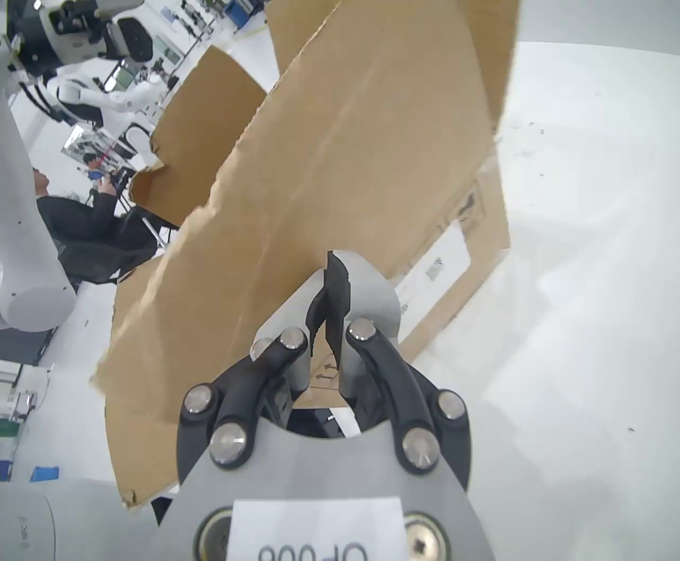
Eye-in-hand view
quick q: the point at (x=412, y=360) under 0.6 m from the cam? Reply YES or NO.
YES
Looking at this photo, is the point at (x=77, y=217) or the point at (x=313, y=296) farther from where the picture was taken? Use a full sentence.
Looking at the point at (x=77, y=217) and the point at (x=313, y=296), the one further back is the point at (x=77, y=217).
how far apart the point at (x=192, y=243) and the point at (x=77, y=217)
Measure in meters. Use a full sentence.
The actual distance between the point at (x=192, y=243) and the point at (x=77, y=217) is close to 1.714 m.
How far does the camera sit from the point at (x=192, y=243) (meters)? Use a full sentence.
The camera sees the point at (x=192, y=243) at a depth of 0.099 m.
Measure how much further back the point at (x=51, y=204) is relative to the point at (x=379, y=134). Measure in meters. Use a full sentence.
The depth gap between the point at (x=379, y=134) and the farther point at (x=51, y=204) is 1.034 m.
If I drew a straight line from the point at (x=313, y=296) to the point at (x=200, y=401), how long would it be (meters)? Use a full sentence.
The real-world distance between the point at (x=313, y=296) and the point at (x=200, y=401) is approximately 0.055 m.
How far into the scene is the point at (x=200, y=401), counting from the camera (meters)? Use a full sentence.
The range from the camera to the point at (x=200, y=401) is 0.068 m.
